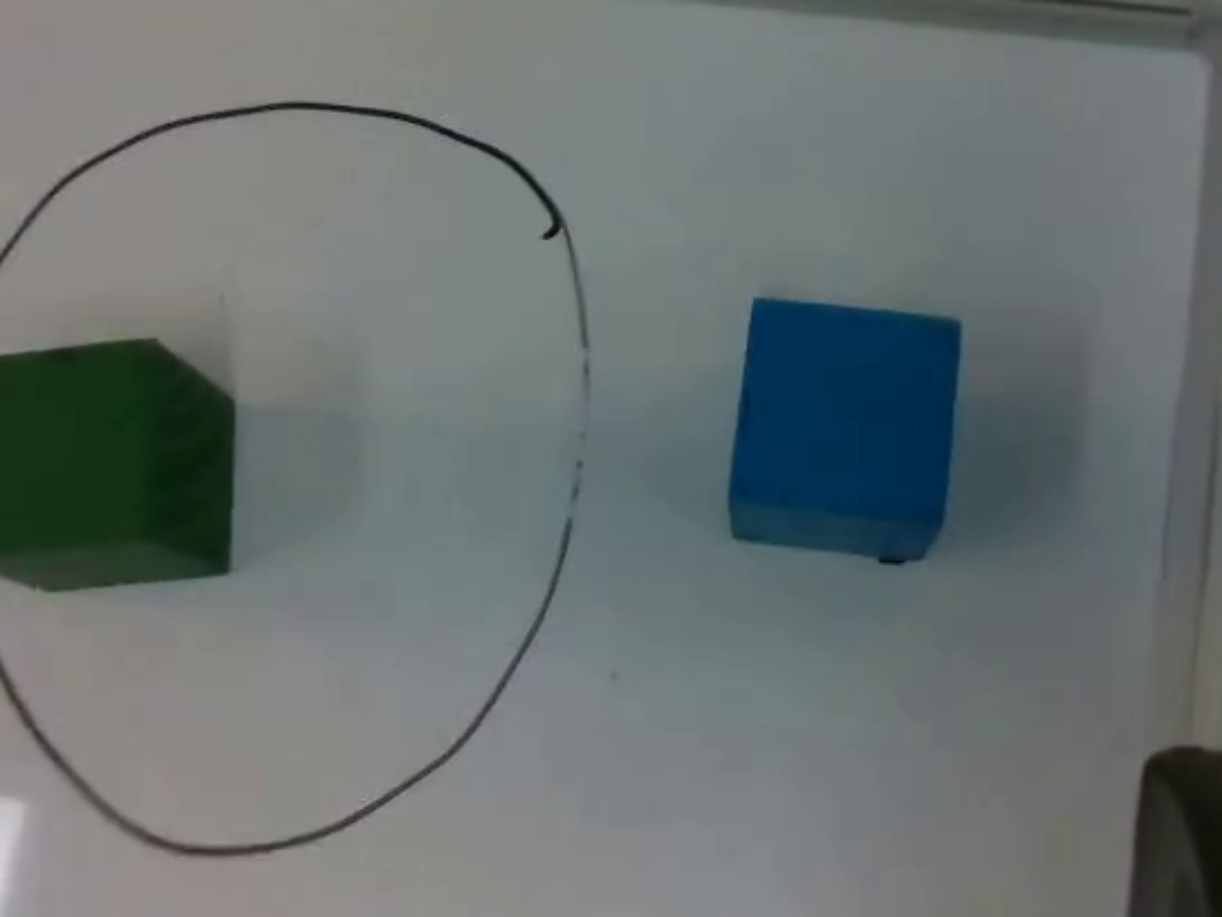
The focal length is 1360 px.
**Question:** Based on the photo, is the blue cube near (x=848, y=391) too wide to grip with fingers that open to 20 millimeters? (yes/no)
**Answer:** yes

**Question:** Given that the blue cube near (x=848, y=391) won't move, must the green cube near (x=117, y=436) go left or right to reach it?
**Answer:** right

